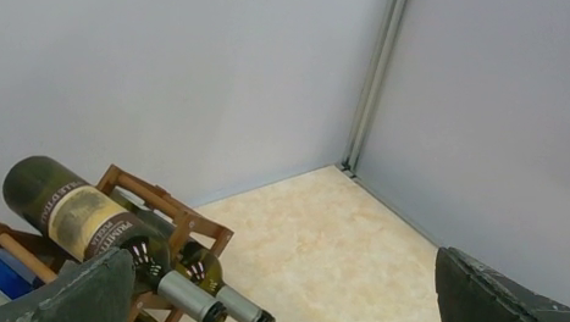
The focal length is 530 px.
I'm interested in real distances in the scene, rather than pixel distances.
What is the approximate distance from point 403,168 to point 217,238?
0.562 m

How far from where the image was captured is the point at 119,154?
2.701 ft

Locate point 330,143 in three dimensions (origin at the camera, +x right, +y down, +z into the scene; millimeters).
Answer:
(99, -37, 1159)

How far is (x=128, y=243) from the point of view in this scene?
0.516m

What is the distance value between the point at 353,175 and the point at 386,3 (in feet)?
1.249

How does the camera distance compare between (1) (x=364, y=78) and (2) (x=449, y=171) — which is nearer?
(2) (x=449, y=171)

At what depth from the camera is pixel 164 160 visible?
88.7 cm

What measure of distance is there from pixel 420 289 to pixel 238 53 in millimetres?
499

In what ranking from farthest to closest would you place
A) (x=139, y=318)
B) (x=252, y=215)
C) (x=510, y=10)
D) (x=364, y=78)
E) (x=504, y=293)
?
1. (x=364, y=78)
2. (x=252, y=215)
3. (x=510, y=10)
4. (x=139, y=318)
5. (x=504, y=293)

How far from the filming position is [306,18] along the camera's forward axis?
924 mm

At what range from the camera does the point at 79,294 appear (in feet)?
0.357

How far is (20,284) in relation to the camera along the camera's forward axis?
0.503m

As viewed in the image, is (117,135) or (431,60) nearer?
(117,135)

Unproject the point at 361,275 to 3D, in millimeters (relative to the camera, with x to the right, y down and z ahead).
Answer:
(131, 196, 893)

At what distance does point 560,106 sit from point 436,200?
12.25 inches

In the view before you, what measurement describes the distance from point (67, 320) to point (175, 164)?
819 millimetres

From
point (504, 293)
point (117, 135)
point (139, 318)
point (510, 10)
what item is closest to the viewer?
point (504, 293)

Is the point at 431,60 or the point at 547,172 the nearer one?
the point at 547,172

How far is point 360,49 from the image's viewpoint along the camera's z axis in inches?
41.52

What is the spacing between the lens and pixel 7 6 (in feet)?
2.028

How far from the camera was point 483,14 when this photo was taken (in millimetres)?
900

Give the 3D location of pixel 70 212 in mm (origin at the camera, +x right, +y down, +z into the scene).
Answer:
(-218, 53, 530)

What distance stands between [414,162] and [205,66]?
0.486 meters
